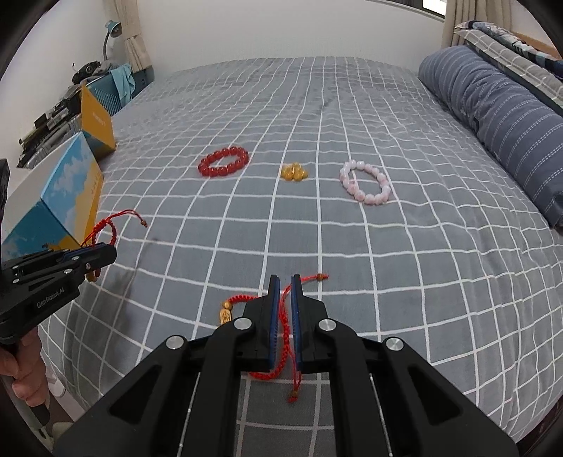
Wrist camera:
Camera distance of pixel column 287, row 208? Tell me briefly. Pixel column 287, row 208 is at a depth of 9.1 in.
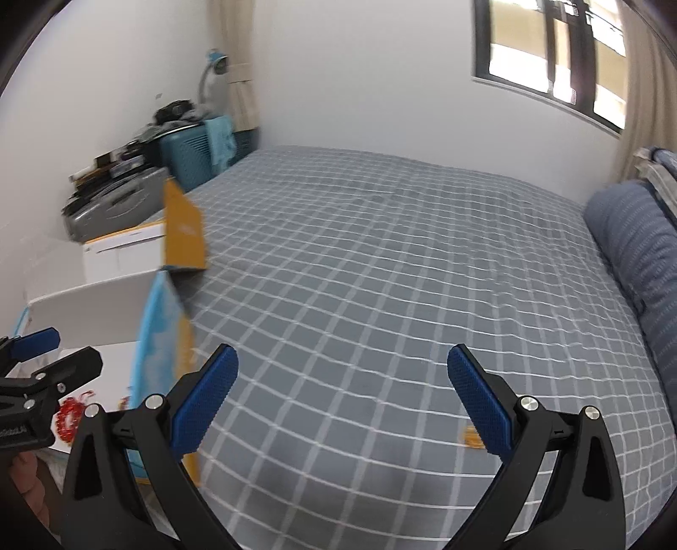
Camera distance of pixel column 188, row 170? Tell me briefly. Pixel column 188, row 170 is at a depth of 32.8 in.
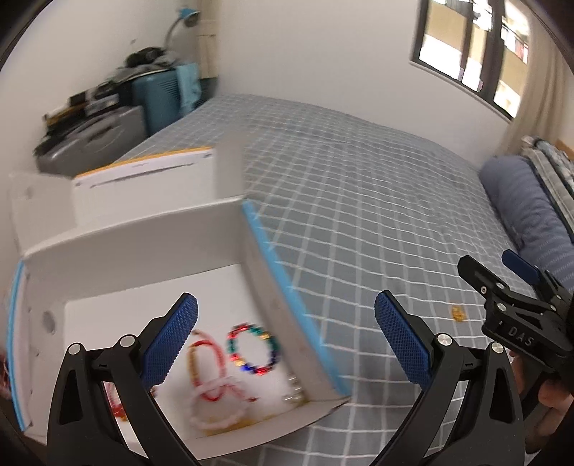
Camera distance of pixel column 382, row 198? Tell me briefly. Pixel column 382, row 198 is at a depth of 21.6 in.
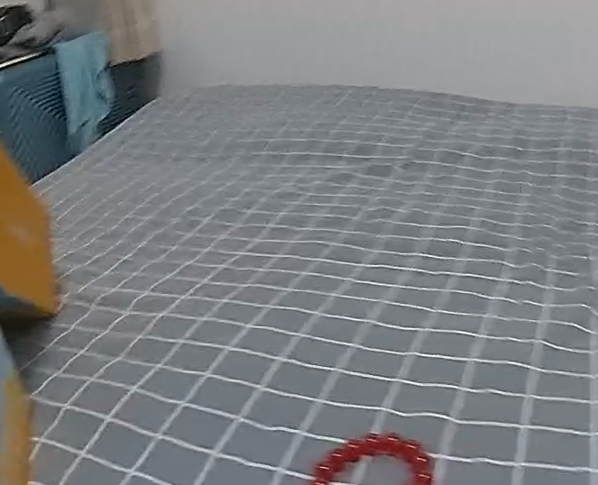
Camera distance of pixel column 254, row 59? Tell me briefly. Pixel column 254, row 59 is at a depth of 49.8 in.
